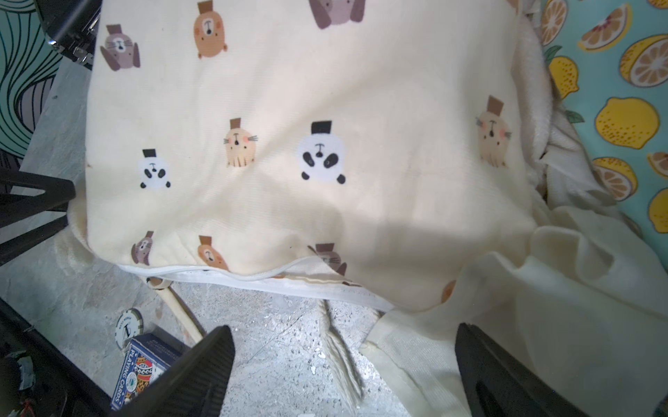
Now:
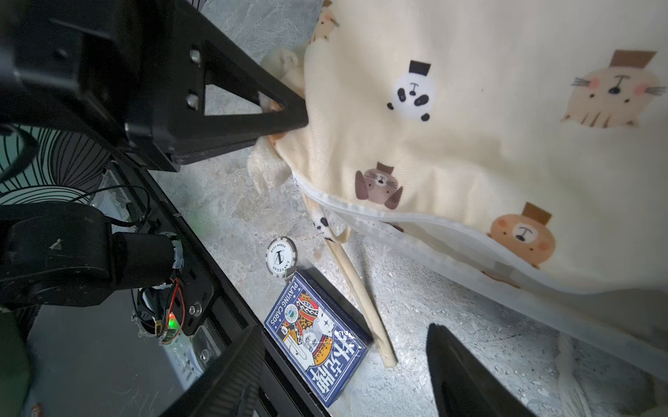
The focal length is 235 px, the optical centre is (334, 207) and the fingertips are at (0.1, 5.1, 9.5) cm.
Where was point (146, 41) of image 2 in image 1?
out of view
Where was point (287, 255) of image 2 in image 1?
[134, 326]
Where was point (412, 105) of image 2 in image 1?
[157, 178]
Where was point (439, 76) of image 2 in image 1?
[164, 154]
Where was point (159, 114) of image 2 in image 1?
out of view
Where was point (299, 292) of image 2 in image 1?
[136, 357]
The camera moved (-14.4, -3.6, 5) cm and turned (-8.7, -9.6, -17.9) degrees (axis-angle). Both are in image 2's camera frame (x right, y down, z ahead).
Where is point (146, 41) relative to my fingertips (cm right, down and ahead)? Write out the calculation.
Same point in image 1: out of view, so can't triangulate
Depth ≈ 10.1 cm
Right of the camera ≈ -8.2 cm
Down from the camera ≈ -6.7 cm
From the fingertips = (right, down, depth) - fingertips = (-8.2, -6.7, 10.1) - (0.1, 5.1, 9.5) = (-8.3, -11.8, 0.6) cm
Between the fingers? no
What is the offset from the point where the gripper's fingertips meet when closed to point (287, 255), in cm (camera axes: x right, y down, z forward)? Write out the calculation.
Same point in image 1: (134, 326)
Lens distortion: small
Corrected for the turn = (134, 326) rotated by (8.7, 9.6, 17.9) degrees = (183, 224)
Shift in x = 183 - 287 = -104 px
Pixels from centre = 183 - 334 = -151 px
Depth = (focal length × move right - pixels from centre × move ahead) / shift = (235 × (-14.4) - (-151) × 5) / (-104) = (-3384 - (-755)) / (-104) = -2629 / (-104) = 25.3 cm
Right of the camera ≈ -5.0 cm
Down from the camera ≈ 4.9 cm
From the fingertips = (right, down, depth) - fingertips = (-5.0, 4.9, 25.3) - (0.1, 5.1, 9.5) = (-5.1, -0.2, 15.8) cm
Between the fingers? no
